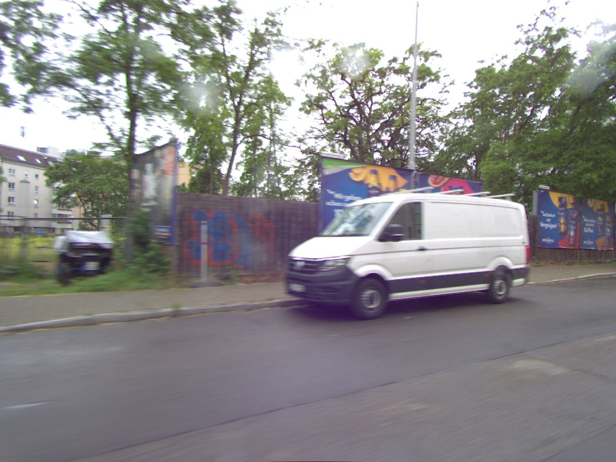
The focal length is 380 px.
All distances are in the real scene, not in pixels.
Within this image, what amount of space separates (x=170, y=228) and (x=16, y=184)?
84347mm

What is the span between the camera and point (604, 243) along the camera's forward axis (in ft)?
67.3

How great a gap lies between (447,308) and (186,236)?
21.2 feet

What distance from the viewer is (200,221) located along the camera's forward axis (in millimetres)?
9888

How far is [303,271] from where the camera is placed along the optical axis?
7.30 meters

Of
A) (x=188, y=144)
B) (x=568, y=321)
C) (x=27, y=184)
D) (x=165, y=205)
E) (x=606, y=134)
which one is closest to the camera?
(x=568, y=321)

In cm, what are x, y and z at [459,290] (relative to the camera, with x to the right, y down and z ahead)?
(323, 122, 803)

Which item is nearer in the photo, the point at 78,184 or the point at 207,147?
the point at 207,147

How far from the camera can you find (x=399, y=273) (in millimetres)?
7009

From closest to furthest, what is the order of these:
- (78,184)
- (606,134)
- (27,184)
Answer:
(606,134), (78,184), (27,184)

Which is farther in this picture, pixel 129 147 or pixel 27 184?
pixel 27 184

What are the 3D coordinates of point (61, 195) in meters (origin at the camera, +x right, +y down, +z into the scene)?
(-44.58, -6.16, 69.49)

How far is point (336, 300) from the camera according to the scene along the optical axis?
6.45m

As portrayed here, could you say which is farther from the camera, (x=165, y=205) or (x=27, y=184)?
(x=27, y=184)

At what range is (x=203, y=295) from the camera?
8.19 meters

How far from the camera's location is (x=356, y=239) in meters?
6.66

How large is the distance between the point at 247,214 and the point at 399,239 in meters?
4.88

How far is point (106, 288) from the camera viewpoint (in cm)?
863

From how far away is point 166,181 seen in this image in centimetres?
984

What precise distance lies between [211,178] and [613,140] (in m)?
26.8

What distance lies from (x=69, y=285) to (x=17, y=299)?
1.47 meters

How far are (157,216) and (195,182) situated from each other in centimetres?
2196

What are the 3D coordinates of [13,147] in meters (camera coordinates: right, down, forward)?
(-58.42, -15.87, 76.44)
